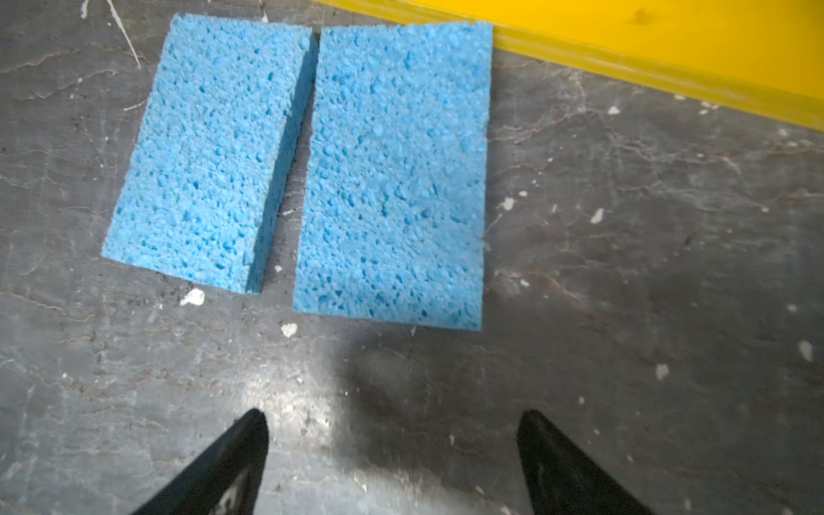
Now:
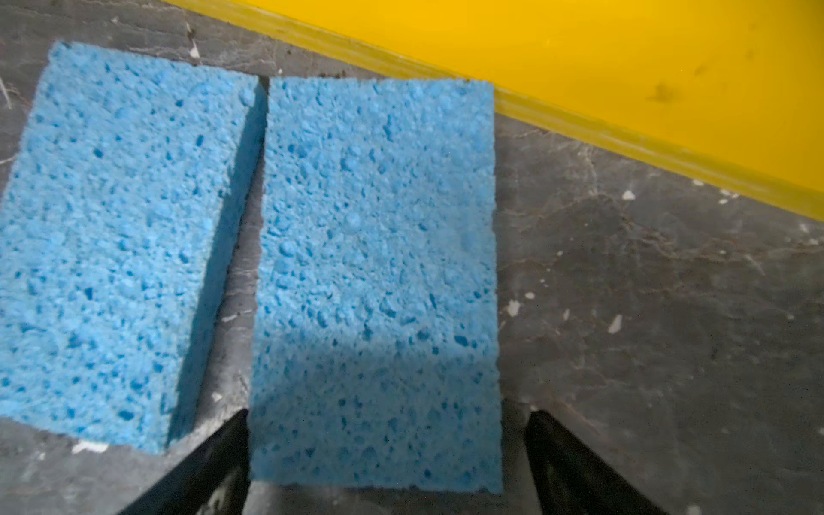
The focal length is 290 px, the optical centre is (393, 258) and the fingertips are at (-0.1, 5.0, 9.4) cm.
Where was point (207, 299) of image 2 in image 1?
[273, 192]
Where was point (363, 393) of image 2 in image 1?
[379, 254]
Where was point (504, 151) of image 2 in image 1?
[505, 79]
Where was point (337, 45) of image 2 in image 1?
[371, 2]
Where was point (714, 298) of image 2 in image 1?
[690, 194]
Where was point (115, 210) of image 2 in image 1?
[213, 127]
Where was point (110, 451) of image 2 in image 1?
[205, 304]
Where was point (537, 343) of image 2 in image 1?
[528, 231]
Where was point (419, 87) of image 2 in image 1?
[433, 29]
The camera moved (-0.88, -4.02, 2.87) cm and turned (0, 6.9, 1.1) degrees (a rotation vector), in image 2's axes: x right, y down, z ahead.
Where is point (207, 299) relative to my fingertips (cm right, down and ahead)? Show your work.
Match in image 1: (273, 192)
Lens distortion: small
With the camera's turn undone = (273, 192) rotated by (0, -6.9, -1.1) degrees = (228, 191)
Parallax in y = 191 - 299 = -108 px
Pixels from centre = 191 - 258 = -67 px
Depth = (focal length * move down - pixels from centre * move ahead) / parallax = (290 * (-4.02) - (-67) * 2.87) / (-108) = (-1165.8 - (-192.29)) / (-108) = -973.51 / (-108) = 9.0 cm
Right of the camera = (x - centre x) * depth / focal length = (207 - 393) * 9.0 / 290 = -5.8 cm
Down from the camera = (y - centre y) * depth / focal length = (299 - 258) * 9.0 / 290 = 1.3 cm
Offset = (right, down, depth) - fingertips = (-5.8, 1.3, 9.0) - (-0.1, 5.0, 9.4) = (-5.7, -3.7, -0.4) cm
Would closing now pinch that exact spot? no
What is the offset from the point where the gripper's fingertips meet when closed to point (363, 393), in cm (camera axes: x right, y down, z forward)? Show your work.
Match in image 1: (379, 254)
Lens distortion: small
With the camera's turn undone = (379, 254) rotated by (0, -6.9, -1.1) degrees = (344, 255)
Parallax in y = 255 - 393 = -138 px
Pixels from centre = 255 - 258 = -3 px
Depth = (focal length * move down - pixels from centre * move ahead) / parallax = (290 * (-4.02) - (-3) * 2.87) / (-138) = (-1165.8 - (-8.61)) / (-138) = -1157.19 / (-138) = 8.4 cm
Right of the camera: about -0.9 cm
Down from the camera: about 3.7 cm
Offset = (right, down, depth) - fingertips = (-0.9, 3.7, 8.4) - (-0.1, 5.0, 9.4) = (-0.8, -1.3, -1.0) cm
Would closing now pinch that exact spot? maybe
